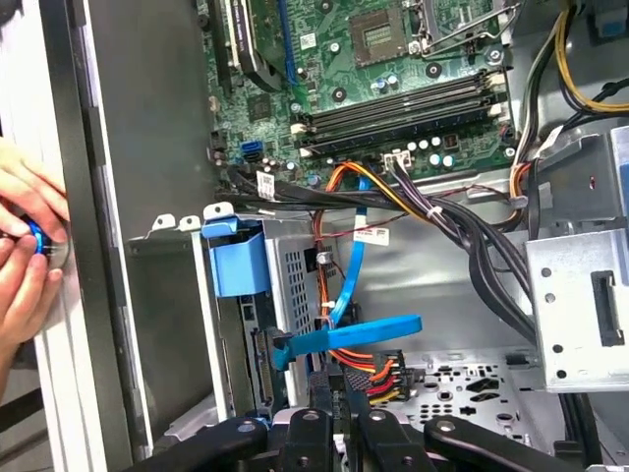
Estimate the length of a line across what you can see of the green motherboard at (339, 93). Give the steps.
Real span ≈ 24.7 cm
Endpoints: (210, 93), (507, 93)
Span in pixels = 507 - 210 = 297 px
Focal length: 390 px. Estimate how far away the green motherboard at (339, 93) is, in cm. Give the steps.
Depth = focal length * real span / span in pixels = 390 * 24.7 / 297 = 32.4 cm
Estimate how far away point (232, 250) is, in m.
0.198
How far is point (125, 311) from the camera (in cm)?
20.7
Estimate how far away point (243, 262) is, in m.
0.196
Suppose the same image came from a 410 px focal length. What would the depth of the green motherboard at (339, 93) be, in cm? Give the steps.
Depth = focal length * real span / span in pixels = 410 * 24.7 / 297 = 34.1 cm
